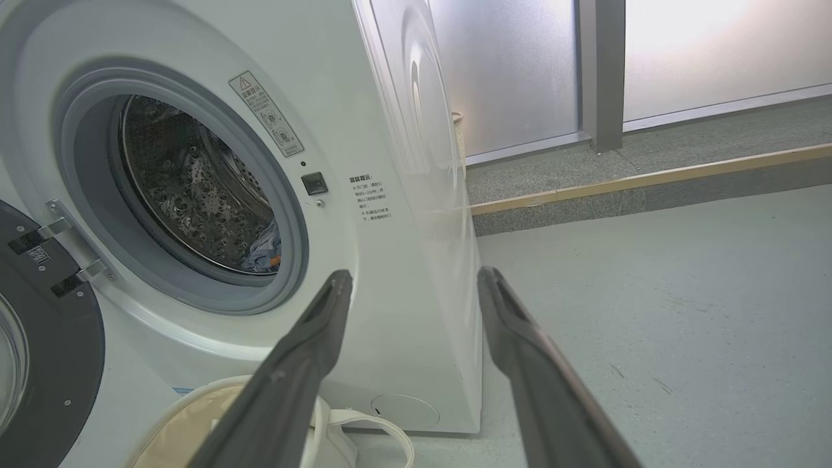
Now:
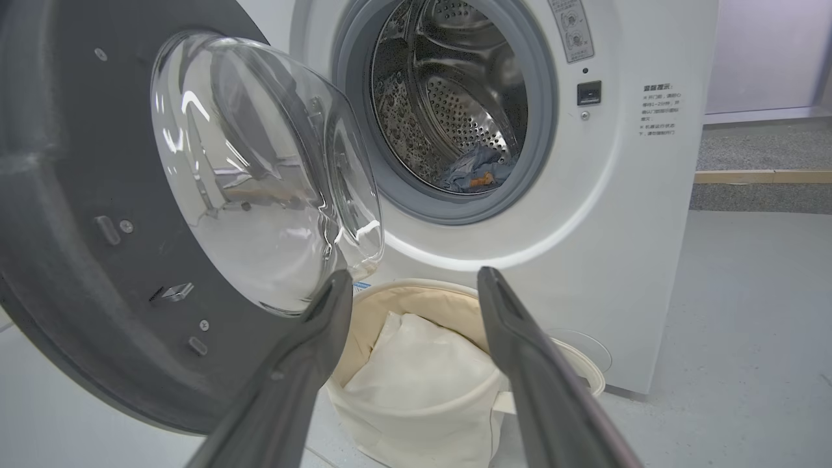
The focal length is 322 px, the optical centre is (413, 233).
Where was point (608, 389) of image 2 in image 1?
[446, 435]
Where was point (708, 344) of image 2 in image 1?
hidden
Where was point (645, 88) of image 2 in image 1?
[351, 180]
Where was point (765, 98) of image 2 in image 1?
[544, 129]
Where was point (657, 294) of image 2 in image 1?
[440, 348]
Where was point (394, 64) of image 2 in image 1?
[177, 142]
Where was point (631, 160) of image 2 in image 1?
[368, 241]
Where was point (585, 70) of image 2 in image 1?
[303, 163]
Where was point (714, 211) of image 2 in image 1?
[523, 230]
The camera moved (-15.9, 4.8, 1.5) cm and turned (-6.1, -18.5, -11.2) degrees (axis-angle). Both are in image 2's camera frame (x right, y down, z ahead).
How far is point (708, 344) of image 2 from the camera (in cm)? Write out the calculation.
Match in image 1: hidden, so can't triangulate
Depth by eye: about 56.4 cm
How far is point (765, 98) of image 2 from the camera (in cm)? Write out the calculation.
Match in image 1: (544, 129)
Lens distortion: too large to triangulate
Depth by eye: about 90.7 cm
